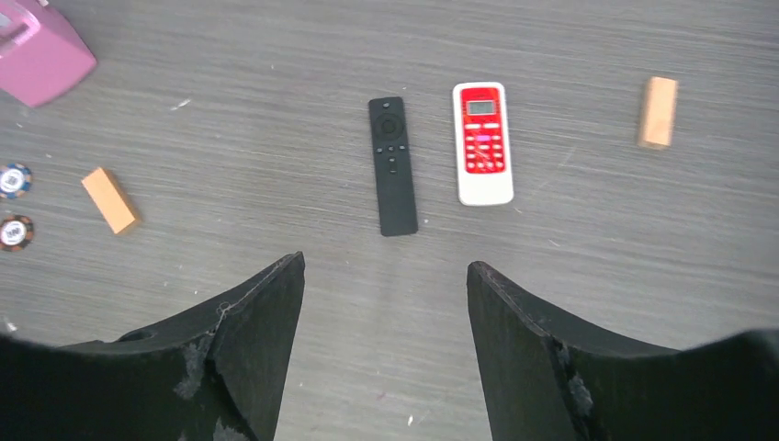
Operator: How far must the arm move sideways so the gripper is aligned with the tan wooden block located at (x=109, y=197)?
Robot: 29.9 centimetres left
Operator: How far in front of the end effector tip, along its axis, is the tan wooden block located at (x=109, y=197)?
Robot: 20.5 centimetres
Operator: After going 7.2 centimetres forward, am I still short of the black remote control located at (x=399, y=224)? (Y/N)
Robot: Y
